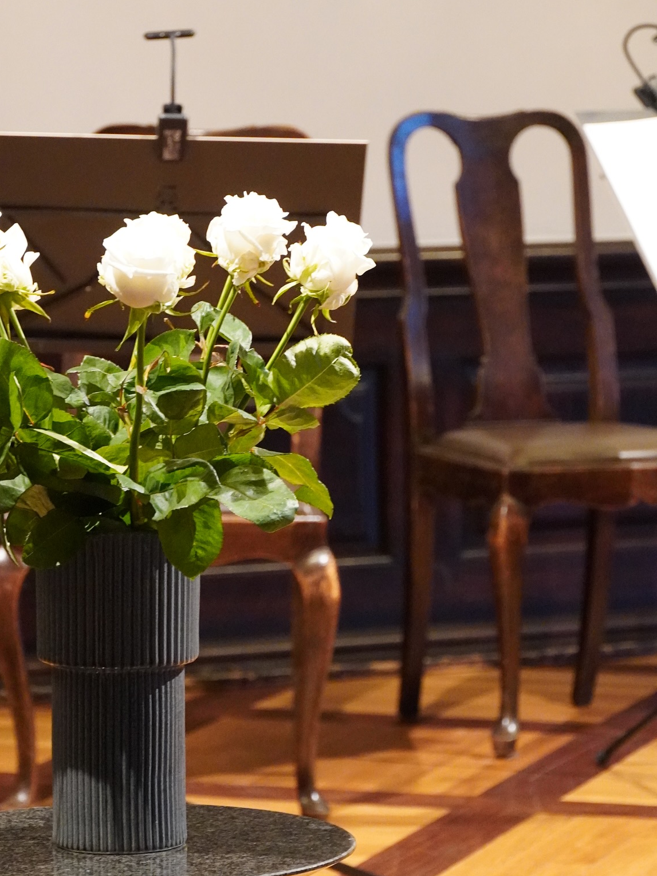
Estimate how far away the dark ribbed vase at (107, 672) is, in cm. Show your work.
Opposite edges: (117, 532), (117, 852)
Physical size ≈ 33.6 cm
Size in the image = 852 - 532 = 320 px
Focal length ≈ 3920 px
Depth = focal length × physical size / size in the image = 3920 × 33.6 / 320 = 411.6 cm
